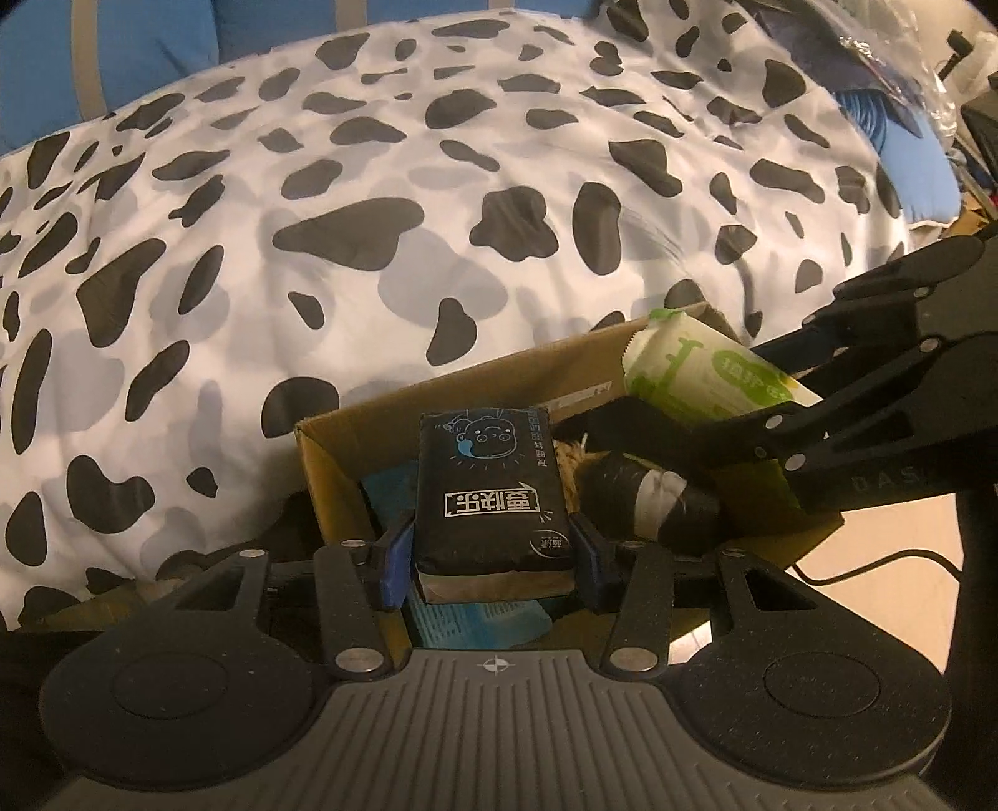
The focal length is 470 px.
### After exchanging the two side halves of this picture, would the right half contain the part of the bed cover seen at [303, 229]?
Yes.

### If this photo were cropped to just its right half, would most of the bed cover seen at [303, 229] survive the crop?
No.

